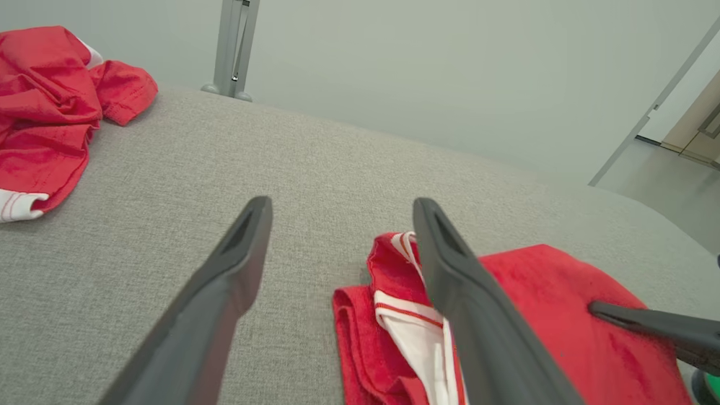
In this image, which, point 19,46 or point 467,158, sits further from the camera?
point 467,158

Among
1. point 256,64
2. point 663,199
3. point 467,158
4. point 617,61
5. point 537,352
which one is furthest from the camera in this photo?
point 663,199

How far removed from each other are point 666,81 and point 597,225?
0.609 m

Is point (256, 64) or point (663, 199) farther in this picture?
point (663, 199)

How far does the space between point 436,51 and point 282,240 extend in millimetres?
614

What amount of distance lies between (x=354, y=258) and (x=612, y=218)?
0.415 m

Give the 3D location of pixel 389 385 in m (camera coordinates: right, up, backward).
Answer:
(0.014, -0.086, -0.169)

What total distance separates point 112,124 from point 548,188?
0.521 m

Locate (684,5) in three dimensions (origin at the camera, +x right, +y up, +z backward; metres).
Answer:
(0.649, 0.394, -0.700)

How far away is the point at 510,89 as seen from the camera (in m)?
0.774

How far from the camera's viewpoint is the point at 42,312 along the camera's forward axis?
0.158 m

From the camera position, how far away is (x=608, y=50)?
2.437ft

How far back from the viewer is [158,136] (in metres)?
0.288

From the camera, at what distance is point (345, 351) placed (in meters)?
0.195

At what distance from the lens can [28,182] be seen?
20.3 cm

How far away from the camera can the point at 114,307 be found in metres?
0.171

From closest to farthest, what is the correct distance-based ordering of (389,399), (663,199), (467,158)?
(389,399) → (467,158) → (663,199)

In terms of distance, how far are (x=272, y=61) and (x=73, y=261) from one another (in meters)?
0.598

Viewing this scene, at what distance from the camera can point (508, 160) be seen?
0.890 meters

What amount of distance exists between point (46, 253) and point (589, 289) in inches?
13.71

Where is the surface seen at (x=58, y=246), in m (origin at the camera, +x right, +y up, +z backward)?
(-0.170, -0.025, -0.183)

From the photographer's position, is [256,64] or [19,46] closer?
[19,46]

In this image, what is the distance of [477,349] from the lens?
0.225ft
